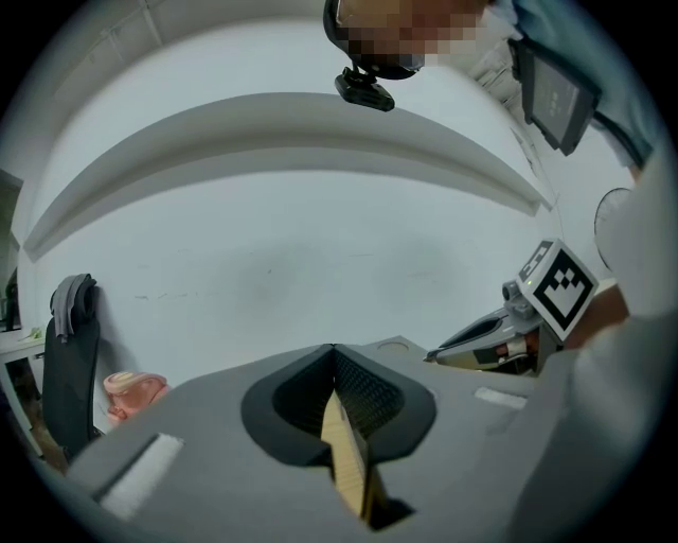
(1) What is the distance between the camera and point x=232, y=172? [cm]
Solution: 39.1
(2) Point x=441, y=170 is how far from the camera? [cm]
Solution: 54.0
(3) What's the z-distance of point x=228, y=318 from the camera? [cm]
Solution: 38.1
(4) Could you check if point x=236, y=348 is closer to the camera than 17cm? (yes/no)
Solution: no
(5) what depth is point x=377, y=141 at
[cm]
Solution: 48.2
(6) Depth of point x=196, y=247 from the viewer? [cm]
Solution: 36.8
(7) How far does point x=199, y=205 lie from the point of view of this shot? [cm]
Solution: 37.0
